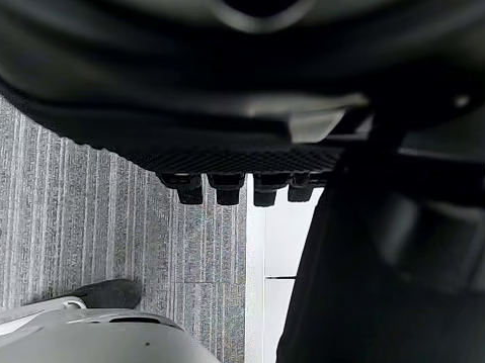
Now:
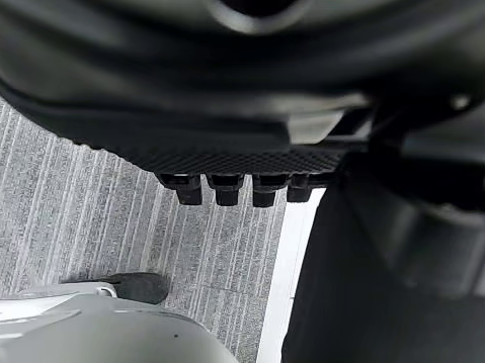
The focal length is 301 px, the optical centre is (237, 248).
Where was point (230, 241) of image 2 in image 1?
[196, 232]
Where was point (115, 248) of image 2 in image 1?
[76, 260]
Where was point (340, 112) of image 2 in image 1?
on the gripper
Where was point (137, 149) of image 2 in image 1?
on the gripper
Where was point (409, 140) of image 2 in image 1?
on the gripper
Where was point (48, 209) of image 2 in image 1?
out of view
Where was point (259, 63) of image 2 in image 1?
on the gripper
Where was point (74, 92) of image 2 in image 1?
on the gripper
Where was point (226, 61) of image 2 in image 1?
on the gripper
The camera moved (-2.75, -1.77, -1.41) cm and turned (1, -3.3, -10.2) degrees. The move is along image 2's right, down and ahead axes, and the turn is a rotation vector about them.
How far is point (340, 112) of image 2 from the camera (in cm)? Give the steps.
In image 1: it moves with the camera, so can't triangulate
Depth by eye ≈ 5.3 cm
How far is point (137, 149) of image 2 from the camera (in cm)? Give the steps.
In image 1: it moves with the camera, so can't triangulate
Depth by eye ≈ 6.8 cm
